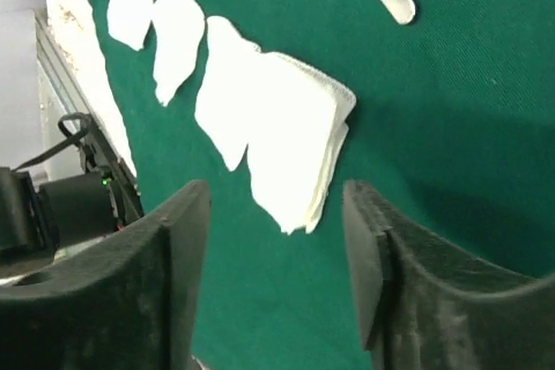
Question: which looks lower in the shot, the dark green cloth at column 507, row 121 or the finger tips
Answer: the finger tips

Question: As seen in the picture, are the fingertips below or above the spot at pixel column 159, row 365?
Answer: above

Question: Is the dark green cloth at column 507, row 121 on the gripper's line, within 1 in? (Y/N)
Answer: N

